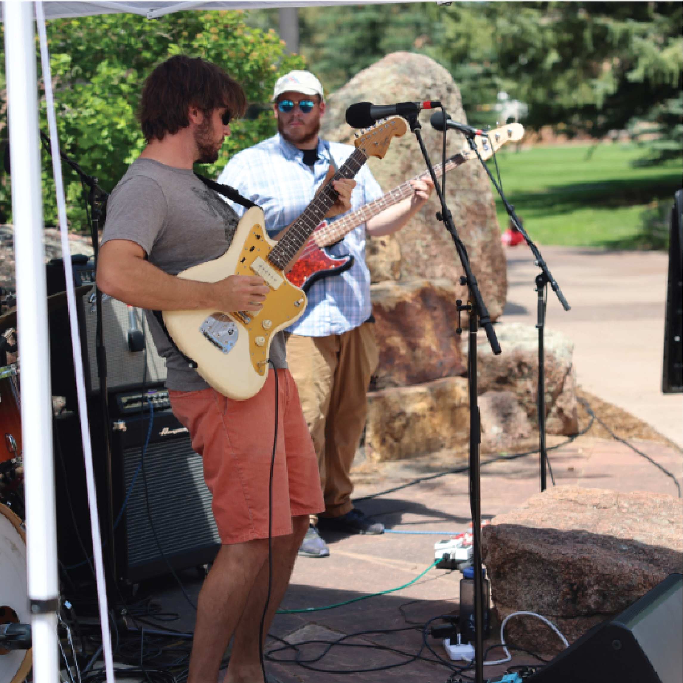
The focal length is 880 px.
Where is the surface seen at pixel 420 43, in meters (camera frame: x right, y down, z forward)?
(3.21, -12.05, 35.75)

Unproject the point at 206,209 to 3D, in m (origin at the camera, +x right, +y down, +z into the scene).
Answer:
(-0.38, -0.37, 2.47)

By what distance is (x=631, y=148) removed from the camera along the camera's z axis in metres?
46.1

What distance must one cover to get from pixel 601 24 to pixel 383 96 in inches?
597

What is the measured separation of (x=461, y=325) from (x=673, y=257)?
324 centimetres

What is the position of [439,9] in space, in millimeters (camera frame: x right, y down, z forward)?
(2096, -7106, 18938)

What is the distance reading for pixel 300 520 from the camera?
2.74m

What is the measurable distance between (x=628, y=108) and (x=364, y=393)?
19.7 m

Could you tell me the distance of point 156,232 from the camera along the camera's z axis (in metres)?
2.31

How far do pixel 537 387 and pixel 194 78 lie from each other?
3823 millimetres

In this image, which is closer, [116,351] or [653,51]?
[116,351]

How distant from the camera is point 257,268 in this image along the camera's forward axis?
2619mm

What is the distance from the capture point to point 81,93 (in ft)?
17.7

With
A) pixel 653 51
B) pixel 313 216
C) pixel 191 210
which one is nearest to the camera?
pixel 191 210

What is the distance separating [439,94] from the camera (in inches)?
253

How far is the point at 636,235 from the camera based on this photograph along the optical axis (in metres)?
17.4

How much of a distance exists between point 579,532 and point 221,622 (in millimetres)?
1382

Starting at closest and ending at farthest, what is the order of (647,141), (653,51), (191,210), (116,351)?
(191,210), (116,351), (653,51), (647,141)

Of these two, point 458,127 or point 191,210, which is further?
point 458,127

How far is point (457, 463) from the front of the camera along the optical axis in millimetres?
5488

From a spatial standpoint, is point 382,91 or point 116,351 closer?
point 116,351

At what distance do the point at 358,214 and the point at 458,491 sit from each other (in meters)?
1.78

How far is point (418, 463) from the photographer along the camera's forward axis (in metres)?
5.53
